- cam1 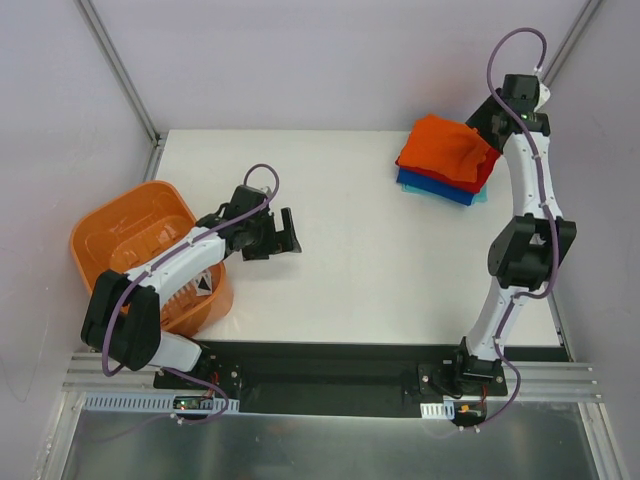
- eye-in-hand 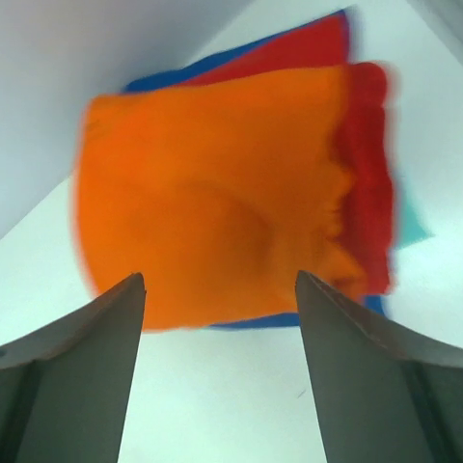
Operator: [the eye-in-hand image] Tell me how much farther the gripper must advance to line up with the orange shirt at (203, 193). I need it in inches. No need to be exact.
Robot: 4 in
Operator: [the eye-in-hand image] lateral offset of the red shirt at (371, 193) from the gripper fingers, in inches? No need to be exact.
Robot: 4 in right
